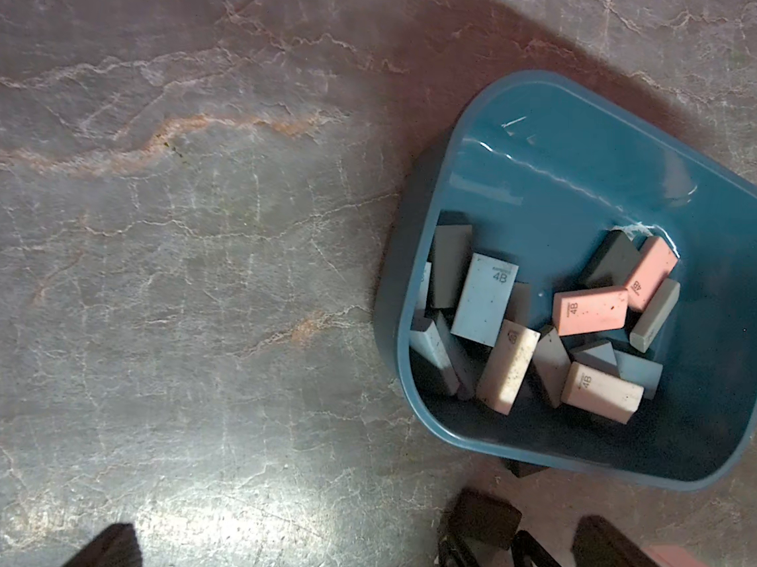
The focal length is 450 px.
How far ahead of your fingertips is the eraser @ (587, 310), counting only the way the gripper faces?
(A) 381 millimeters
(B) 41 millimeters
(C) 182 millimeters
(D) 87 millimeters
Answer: C
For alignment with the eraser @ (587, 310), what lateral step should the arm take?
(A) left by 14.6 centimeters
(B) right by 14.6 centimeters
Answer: B
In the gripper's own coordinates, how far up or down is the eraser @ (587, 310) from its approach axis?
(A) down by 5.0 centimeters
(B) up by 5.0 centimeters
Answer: A
